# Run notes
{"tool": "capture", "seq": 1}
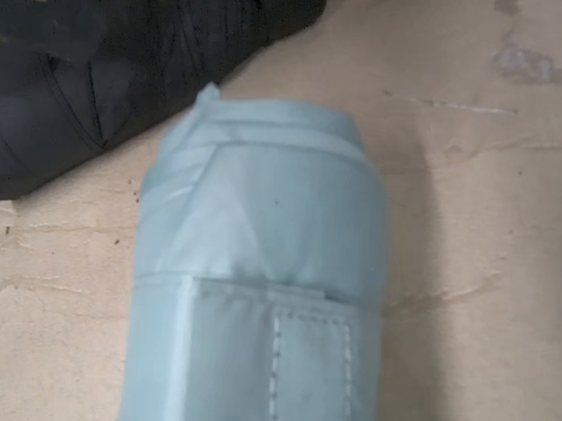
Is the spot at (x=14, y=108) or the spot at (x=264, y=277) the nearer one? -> the spot at (x=264, y=277)
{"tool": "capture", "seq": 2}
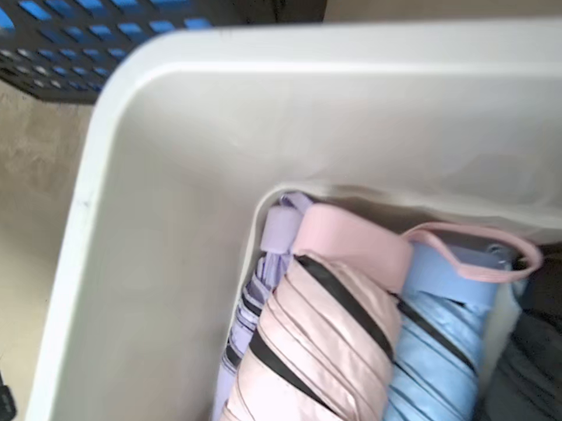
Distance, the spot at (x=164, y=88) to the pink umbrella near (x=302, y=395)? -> 4.5 inches
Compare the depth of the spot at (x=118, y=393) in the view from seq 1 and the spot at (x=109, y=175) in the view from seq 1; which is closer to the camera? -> the spot at (x=118, y=393) in the view from seq 1
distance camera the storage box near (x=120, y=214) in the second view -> 5.1 inches
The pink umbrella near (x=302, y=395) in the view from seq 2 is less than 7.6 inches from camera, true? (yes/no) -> yes
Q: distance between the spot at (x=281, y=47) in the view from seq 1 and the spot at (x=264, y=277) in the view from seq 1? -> 4.9 inches
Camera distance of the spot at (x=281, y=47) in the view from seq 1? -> 6.6 inches
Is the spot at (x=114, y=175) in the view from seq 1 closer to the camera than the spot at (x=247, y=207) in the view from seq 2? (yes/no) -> yes
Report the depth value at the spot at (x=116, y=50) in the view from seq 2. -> 9.2 inches
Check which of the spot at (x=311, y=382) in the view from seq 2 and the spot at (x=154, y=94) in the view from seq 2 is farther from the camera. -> the spot at (x=311, y=382) in the view from seq 2
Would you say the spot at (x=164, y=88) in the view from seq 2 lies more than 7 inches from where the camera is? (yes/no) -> no
